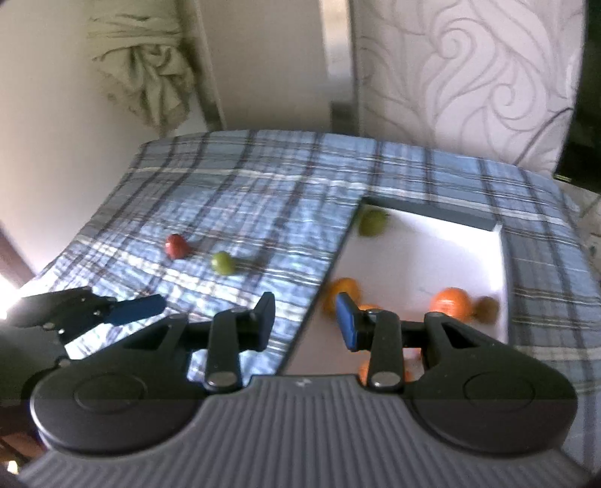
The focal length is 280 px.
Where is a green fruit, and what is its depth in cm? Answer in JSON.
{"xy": [224, 265], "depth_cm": 29.5}
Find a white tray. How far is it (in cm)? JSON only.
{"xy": [422, 255], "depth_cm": 28.8}
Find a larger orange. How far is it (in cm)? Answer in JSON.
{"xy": [453, 302], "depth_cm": 20.4}
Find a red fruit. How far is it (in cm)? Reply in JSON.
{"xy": [176, 246], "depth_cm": 31.9}
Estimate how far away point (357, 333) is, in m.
0.092
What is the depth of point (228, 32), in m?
0.478
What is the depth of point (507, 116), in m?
0.440
